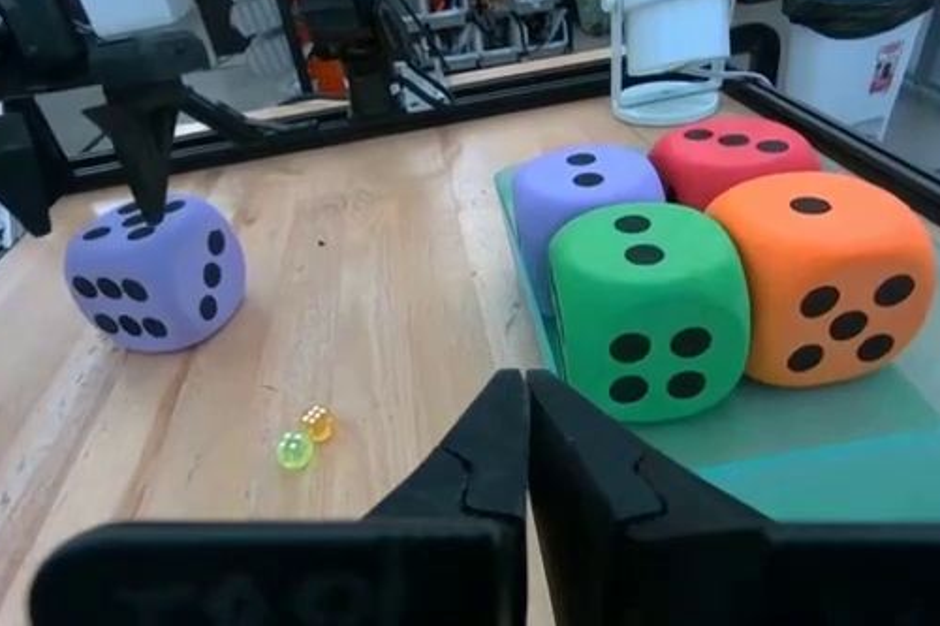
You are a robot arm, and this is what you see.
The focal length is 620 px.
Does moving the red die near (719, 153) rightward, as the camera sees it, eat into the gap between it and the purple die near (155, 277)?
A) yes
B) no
B
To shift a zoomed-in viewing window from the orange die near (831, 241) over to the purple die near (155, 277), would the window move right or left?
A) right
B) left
B
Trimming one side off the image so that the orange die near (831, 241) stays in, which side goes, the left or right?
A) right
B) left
B
